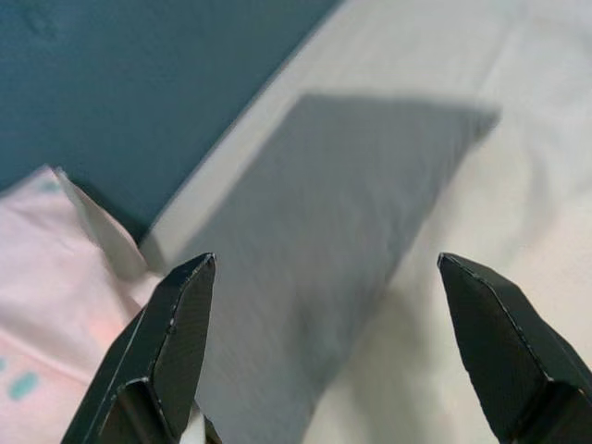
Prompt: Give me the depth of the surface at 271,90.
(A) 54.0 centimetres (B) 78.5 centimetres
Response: (B) 78.5 centimetres

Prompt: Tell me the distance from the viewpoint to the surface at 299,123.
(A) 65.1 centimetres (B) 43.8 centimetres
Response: (A) 65.1 centimetres

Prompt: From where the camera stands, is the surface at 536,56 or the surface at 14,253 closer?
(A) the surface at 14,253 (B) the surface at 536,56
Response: (A) the surface at 14,253

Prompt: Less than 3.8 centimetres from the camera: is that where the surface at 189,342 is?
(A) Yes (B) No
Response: (B) No

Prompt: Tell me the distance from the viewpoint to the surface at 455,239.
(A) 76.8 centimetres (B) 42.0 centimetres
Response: (B) 42.0 centimetres

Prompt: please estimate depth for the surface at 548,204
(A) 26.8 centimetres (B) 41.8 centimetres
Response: (B) 41.8 centimetres

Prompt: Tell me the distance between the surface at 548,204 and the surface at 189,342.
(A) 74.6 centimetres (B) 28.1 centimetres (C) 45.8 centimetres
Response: (C) 45.8 centimetres

